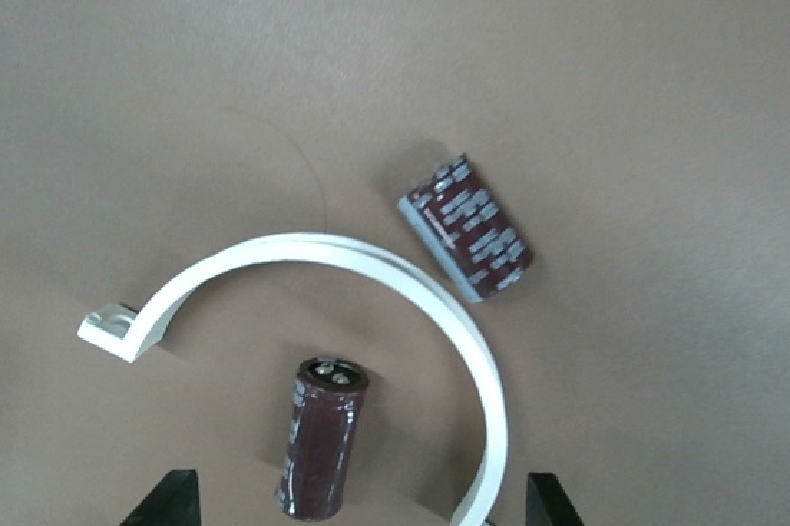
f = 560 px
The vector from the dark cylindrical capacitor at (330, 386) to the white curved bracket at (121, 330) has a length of 91 mm.
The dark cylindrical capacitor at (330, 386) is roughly 24 mm across.
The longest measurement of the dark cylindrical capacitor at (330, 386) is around 67 mm.
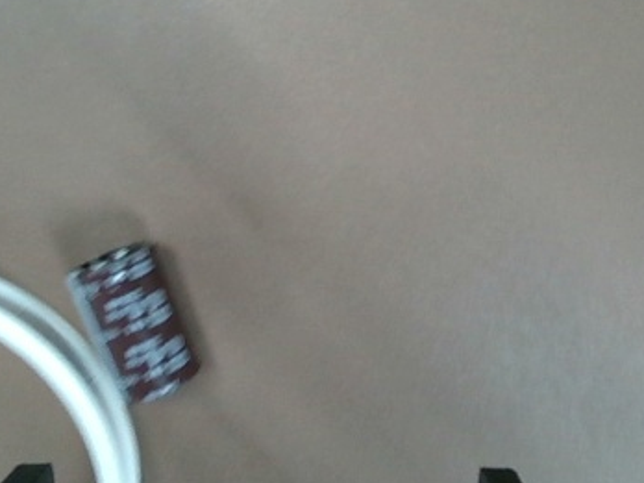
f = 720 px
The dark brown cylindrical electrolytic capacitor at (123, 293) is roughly 28 mm across.
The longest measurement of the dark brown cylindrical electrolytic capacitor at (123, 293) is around 48 mm.
